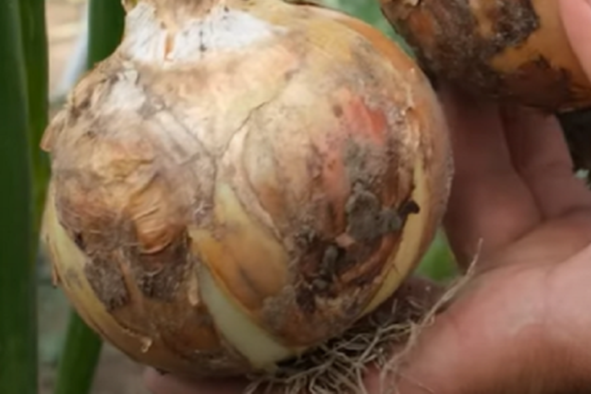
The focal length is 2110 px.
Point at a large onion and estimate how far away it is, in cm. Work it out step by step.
Position in the image: (241, 176)
Edges: (82, 316), (391, 42)
Size in pixels = sqrt((391 - 82)**2 + (316 - 42)**2) = 413 px
Real size ~ 9.3 cm
Depth = focal length * real size / size in pixels = 2110 * 9.3 / 413 = 47.5 cm
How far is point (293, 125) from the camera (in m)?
0.47
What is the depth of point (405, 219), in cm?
48.4
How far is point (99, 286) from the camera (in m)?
0.48
